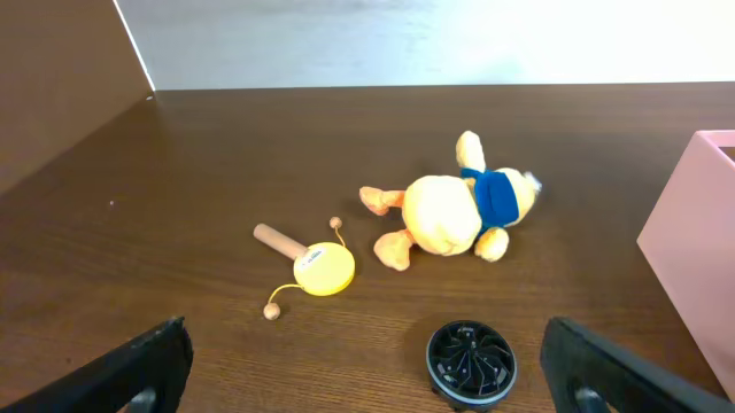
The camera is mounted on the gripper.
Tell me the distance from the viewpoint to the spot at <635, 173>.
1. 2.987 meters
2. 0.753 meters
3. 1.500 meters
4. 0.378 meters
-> 4
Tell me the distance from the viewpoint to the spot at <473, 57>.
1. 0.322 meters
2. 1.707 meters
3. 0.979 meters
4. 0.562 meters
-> 4
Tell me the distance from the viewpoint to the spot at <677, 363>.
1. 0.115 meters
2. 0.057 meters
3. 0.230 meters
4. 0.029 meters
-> 3
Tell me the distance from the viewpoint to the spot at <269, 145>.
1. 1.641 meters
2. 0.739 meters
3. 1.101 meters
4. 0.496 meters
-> 4
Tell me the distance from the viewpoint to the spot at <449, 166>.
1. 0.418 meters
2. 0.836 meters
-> 1
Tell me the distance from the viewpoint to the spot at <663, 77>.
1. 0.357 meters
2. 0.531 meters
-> 2
